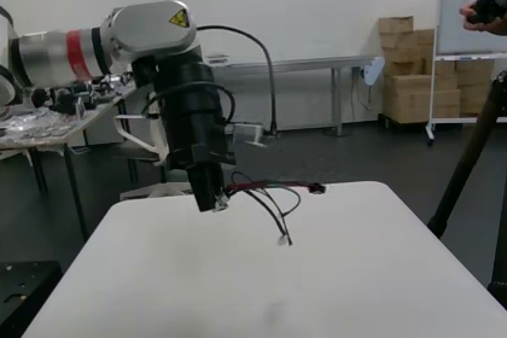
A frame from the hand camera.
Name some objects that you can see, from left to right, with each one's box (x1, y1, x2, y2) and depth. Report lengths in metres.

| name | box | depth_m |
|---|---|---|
| cardboard box | [378, 16, 414, 35] | 4.518 |
| cardboard box | [380, 31, 419, 49] | 4.571 |
| cardboard box | [383, 59, 424, 77] | 4.719 |
| cardboard box | [383, 91, 460, 124] | 4.631 |
| cardboard box | [383, 46, 422, 63] | 4.618 |
| cardboard box | [414, 29, 435, 47] | 4.537 |

